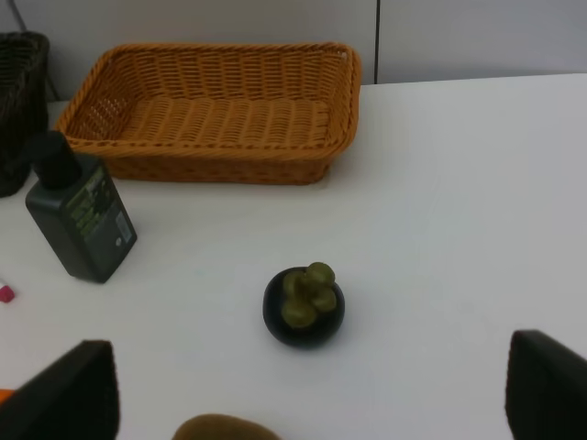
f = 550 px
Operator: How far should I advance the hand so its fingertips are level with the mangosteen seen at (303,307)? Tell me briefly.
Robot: About 25.0cm along the axis.
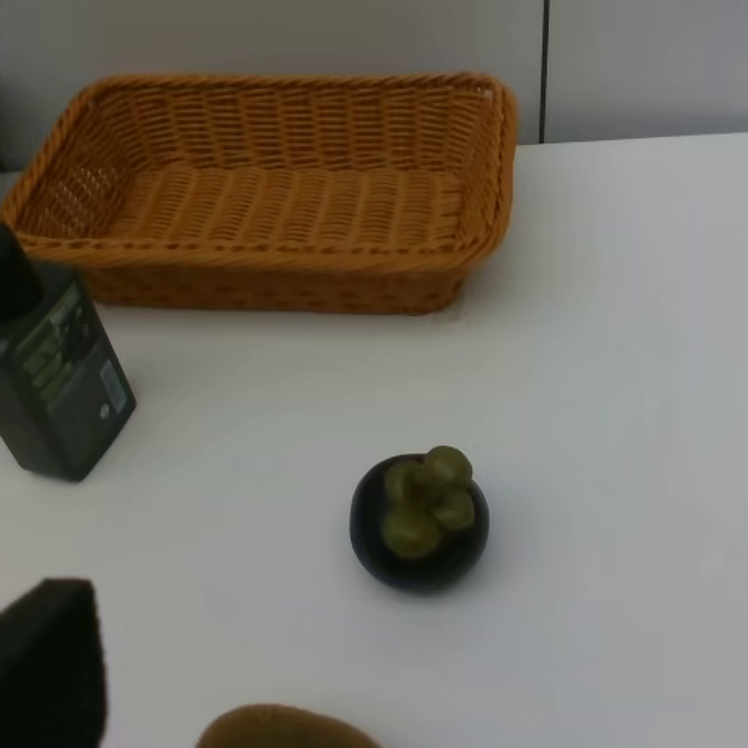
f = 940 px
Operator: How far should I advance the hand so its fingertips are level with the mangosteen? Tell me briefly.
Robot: About 25.1cm along the axis.
